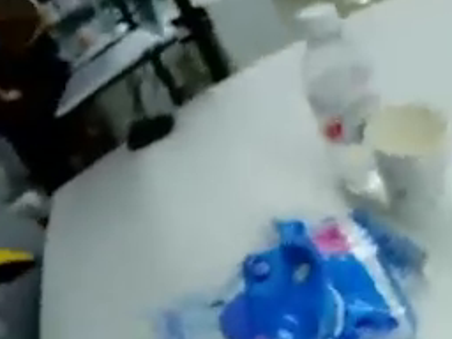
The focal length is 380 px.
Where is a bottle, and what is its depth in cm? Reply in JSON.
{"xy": [334, 67], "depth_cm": 27.5}
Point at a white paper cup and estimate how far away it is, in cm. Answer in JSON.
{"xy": [405, 135], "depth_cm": 27.0}
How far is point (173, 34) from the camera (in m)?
0.629
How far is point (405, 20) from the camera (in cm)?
64.5
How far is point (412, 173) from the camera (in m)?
0.259
